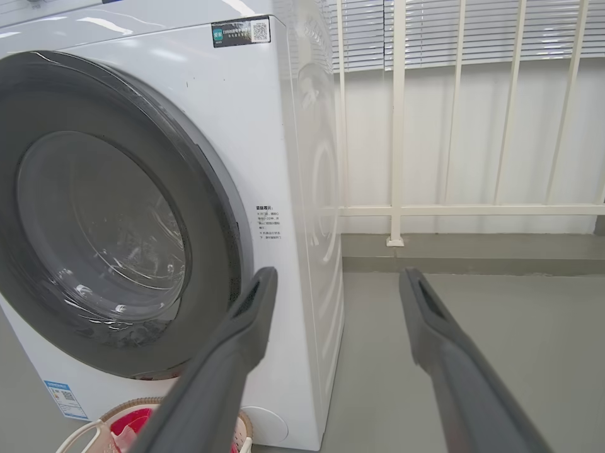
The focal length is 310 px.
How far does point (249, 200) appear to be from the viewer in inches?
16.54

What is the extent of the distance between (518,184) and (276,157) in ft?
4.286

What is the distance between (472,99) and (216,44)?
1.225m

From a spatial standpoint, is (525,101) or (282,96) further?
(525,101)

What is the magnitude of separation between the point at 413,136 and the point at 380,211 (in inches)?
14.13

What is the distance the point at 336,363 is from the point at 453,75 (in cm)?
120.6

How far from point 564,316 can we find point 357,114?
109.3 centimetres

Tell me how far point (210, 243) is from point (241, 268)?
0.049m

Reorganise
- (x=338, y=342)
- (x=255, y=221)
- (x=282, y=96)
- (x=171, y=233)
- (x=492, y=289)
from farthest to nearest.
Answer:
(x=492, y=289)
(x=338, y=342)
(x=171, y=233)
(x=255, y=221)
(x=282, y=96)

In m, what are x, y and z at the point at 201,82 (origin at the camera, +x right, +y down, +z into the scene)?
(-0.118, -0.169, 0.386)

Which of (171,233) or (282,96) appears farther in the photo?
(171,233)

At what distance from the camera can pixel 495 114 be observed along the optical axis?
1.240m

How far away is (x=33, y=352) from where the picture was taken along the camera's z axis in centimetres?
64.1

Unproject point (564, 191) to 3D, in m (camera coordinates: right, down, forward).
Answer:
(1.133, -0.157, 1.251)

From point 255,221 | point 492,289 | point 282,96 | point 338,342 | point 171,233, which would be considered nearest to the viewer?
point 282,96

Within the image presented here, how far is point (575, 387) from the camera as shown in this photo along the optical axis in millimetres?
643

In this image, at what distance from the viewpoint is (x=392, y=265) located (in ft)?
4.119

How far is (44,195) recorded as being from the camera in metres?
0.542

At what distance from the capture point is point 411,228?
1483mm

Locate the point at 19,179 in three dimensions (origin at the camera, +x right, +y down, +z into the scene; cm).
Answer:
(-43.7, -7.2, 50.5)

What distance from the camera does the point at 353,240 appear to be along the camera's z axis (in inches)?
56.95

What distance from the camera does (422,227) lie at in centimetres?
146.8

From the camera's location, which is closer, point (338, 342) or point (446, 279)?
point (338, 342)
